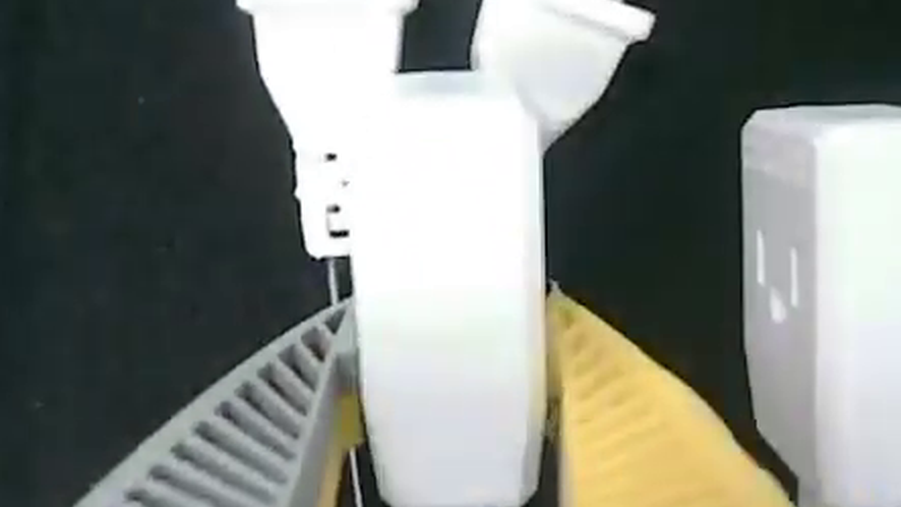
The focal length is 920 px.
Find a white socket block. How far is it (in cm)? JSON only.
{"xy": [448, 257], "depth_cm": 10.2}
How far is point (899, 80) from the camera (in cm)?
13.6
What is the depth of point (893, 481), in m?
0.113
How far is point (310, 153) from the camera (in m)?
0.118
